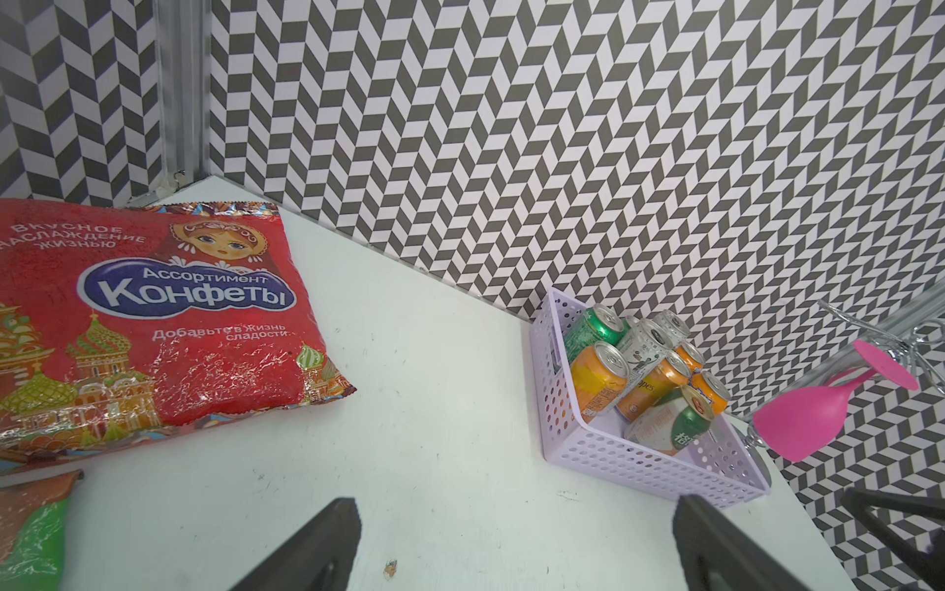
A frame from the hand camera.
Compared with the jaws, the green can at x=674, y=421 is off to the right.
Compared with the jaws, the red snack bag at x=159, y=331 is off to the left.
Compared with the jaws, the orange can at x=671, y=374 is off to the right.
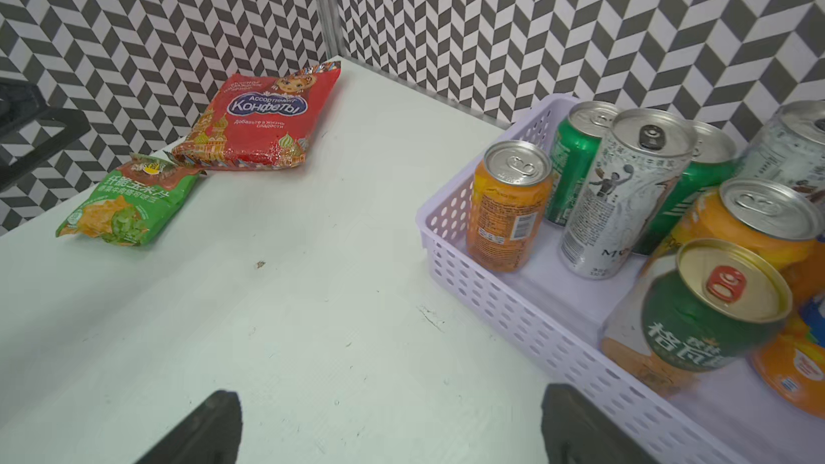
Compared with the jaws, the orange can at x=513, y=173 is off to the right.
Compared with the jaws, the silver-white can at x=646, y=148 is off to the right.
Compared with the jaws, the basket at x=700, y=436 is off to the right.
